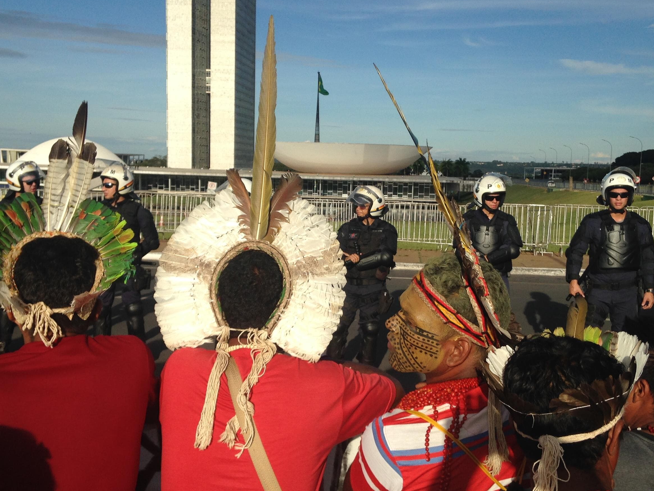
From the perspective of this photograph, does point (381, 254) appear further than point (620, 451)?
Yes

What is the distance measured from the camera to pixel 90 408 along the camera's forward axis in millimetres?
1895

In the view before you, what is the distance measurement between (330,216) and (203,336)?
1627cm

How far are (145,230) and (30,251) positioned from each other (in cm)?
589

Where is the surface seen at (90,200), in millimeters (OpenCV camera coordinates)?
(-837, -157, 2376)

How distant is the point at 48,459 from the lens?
1829mm

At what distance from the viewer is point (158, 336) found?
8645mm

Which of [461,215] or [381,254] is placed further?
[381,254]

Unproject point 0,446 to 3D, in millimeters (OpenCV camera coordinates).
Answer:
(-875, 540, 1783)

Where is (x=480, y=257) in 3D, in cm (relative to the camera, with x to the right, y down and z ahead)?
(58, 5, 250)

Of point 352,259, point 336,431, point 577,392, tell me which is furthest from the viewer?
point 352,259

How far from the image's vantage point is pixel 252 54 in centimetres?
7382

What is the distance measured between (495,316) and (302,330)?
1.93 feet

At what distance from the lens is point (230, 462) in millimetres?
1803

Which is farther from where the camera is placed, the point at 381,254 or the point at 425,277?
the point at 381,254

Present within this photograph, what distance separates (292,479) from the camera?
5.95 feet

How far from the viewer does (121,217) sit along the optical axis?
2.29 meters

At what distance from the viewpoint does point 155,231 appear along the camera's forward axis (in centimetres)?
822

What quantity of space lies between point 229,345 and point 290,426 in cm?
28

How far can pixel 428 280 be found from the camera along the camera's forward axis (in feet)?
7.27

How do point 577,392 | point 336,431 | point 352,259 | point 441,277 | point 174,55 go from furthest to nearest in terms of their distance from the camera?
point 174,55 > point 352,259 > point 441,277 > point 336,431 > point 577,392

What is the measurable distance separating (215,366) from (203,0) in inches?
2831

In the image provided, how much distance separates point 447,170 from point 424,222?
156 feet
